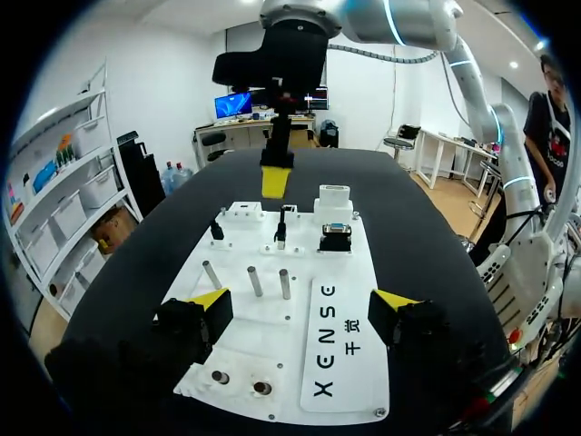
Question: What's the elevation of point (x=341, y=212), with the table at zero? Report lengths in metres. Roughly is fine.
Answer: approx. 0.03m

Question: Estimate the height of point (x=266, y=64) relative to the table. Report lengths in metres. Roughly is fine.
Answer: approx. 0.23m

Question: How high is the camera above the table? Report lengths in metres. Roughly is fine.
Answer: approx. 0.18m

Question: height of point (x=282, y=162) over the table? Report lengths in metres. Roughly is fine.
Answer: approx. 0.13m

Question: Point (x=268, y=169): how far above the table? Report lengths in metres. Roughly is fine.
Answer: approx. 0.13m

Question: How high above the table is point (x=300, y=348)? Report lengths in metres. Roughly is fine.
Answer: approx. 0.00m

